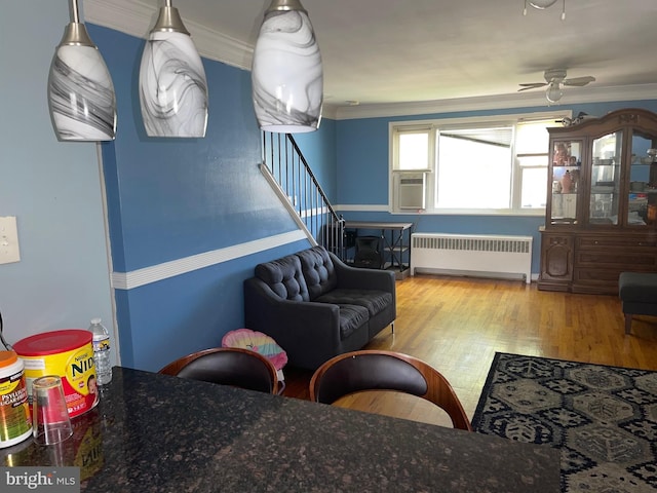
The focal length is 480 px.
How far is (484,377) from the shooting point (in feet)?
11.4

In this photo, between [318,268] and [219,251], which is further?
[318,268]

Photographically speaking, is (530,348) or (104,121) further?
(530,348)

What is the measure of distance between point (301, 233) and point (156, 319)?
1950mm

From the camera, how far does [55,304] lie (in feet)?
5.94

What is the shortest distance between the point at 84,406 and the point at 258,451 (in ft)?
1.67

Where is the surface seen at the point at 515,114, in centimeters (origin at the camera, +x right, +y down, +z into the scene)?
(248, -175, 632)

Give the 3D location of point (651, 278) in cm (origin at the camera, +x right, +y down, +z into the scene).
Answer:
(300, 30, 443)

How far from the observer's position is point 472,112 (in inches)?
259

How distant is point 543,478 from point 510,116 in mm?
6163

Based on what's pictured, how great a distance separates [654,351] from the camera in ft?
12.8

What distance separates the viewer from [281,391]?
3281 millimetres

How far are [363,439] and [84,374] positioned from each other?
2.43ft

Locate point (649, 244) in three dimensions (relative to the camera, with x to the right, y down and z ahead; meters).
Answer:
(3.61, -0.02, 5.38)

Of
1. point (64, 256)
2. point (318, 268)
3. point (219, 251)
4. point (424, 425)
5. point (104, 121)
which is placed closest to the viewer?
point (104, 121)

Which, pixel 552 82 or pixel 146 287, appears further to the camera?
pixel 552 82

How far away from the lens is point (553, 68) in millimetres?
4469

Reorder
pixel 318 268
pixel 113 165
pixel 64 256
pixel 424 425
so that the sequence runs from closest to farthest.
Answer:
1. pixel 424 425
2. pixel 64 256
3. pixel 113 165
4. pixel 318 268

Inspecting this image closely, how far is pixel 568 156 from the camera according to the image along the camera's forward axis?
18.9 feet

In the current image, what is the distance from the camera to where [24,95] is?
1.71 meters

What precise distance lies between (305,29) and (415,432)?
91cm

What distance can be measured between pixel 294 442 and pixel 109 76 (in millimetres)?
889

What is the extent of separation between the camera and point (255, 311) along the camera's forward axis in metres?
3.70
